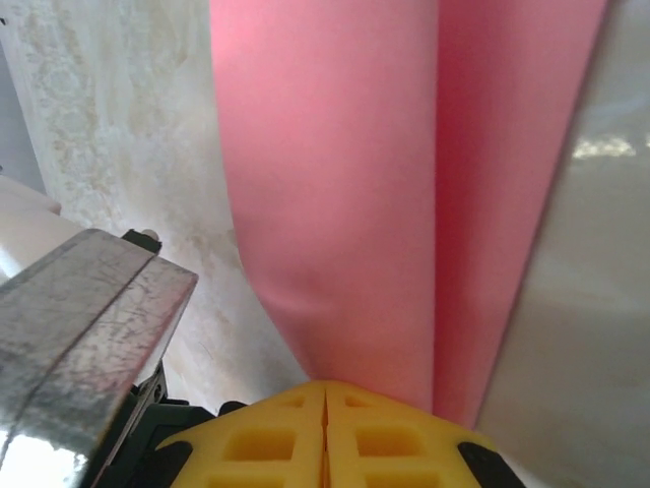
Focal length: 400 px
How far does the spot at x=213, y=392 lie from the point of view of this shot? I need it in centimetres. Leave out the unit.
21.3
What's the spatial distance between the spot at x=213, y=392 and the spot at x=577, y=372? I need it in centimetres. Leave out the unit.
18.6
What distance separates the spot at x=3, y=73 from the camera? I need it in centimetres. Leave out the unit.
50.3
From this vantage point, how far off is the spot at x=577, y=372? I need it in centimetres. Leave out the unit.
6.9
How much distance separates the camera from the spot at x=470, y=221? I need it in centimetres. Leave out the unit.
7.9
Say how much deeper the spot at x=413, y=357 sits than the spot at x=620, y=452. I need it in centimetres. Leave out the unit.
2.7
